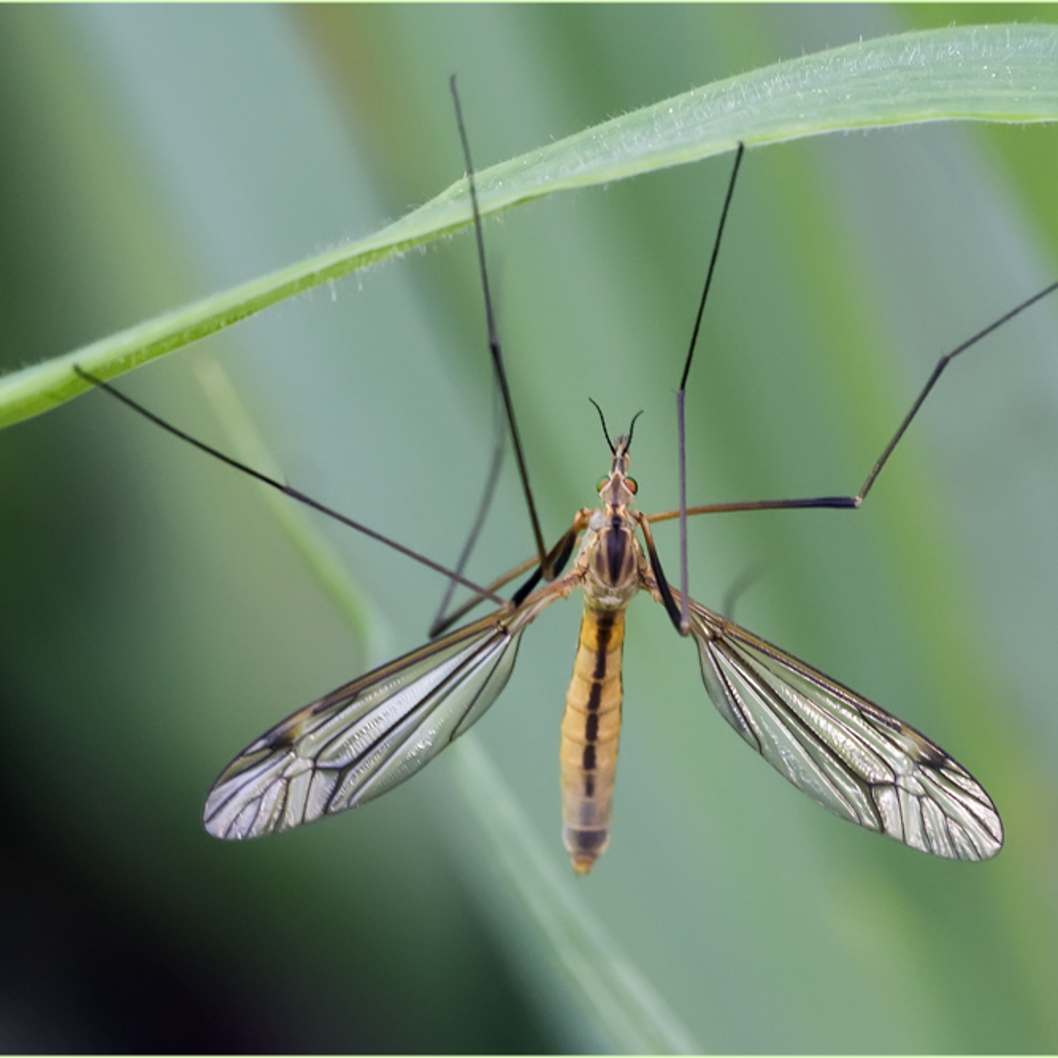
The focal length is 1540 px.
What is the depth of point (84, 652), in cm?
9.6
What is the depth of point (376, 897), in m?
0.10
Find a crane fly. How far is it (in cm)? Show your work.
Location: (606, 579)
Opposite edges: (218, 778), (947, 754)
Apparent size = √((947 - 218)² + (778 - 754)²) = 729 px
True size ≈ 3.5 cm
Depth = focal length × true size / apparent size = 1540 × 3.5 / 729 = 7.4 cm
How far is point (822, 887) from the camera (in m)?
0.08
